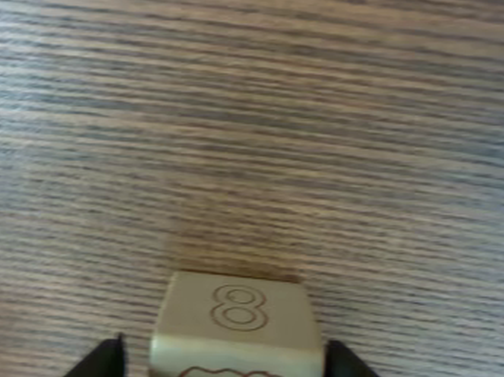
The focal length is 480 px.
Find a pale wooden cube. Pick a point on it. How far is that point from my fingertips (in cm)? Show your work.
Where the fingertips would meet: pixel (222, 363), depth ~ 9.5 cm
Pale wooden cube: pixel (235, 349), depth ~ 8.0 cm
Forward = object depth - fingertip depth = 8.0 - 9.5 = -1.5 cm
Right of the fingertips ~ 0.2 cm
Down from the fingertips ~ -0.8 cm
Total distance = sqrt(forward**2 + right**2 + down**2) = sqrt((-1.5)**2 + 0.2**2 + (-0.8)**2) = 1.7 cm
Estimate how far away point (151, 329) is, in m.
0.114
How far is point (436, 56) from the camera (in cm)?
9.7
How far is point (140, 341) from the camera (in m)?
0.115
